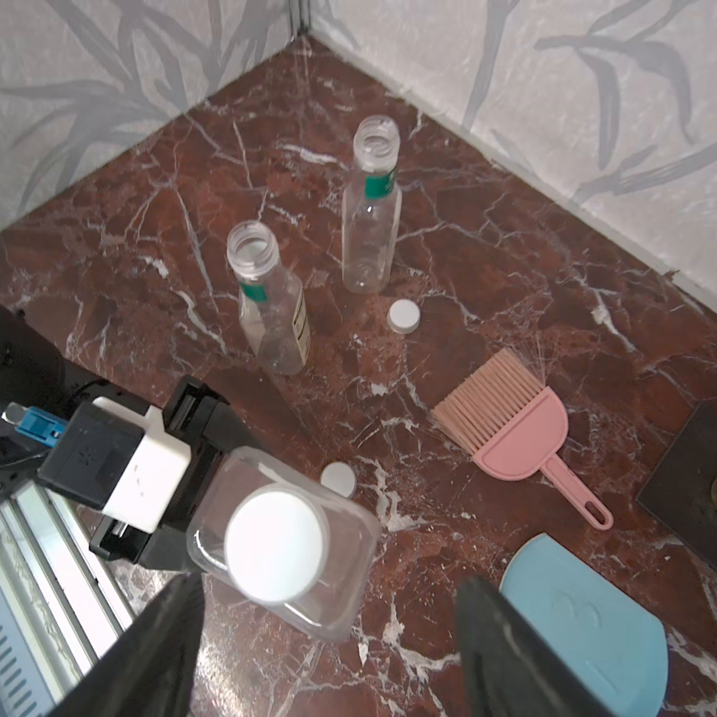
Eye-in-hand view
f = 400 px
(1) What's the distance from the claw tips to the white cap near (277, 529)? (in mm)
Solution: 57 mm
(2) How far must the end effector move forward until its tips are level with the pink brush? (in mm)
Solution: 322 mm
(3) Is the pink brush right of the gripper or left of it?
Solution: right
